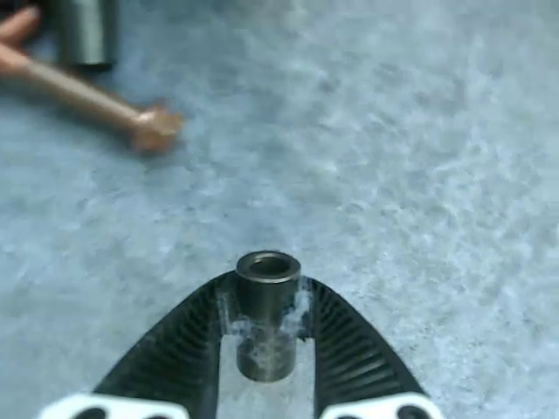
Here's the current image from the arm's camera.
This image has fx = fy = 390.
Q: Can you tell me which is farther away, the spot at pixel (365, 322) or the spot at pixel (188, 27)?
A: For the spot at pixel (365, 322) versus the spot at pixel (188, 27), the deeper object is the spot at pixel (188, 27).
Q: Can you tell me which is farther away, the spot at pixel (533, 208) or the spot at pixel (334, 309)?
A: For the spot at pixel (533, 208) versus the spot at pixel (334, 309), the deeper object is the spot at pixel (533, 208).
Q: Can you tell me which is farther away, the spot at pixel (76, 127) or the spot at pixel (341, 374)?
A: For the spot at pixel (76, 127) versus the spot at pixel (341, 374), the deeper object is the spot at pixel (76, 127).
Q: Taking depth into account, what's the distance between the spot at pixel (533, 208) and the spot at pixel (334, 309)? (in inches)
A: A string stretched from the spot at pixel (533, 208) to the spot at pixel (334, 309) would measure 3.5 inches.
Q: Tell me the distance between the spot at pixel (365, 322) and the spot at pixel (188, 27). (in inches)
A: Going straight from the spot at pixel (365, 322) to the spot at pixel (188, 27) covers 4.2 inches.
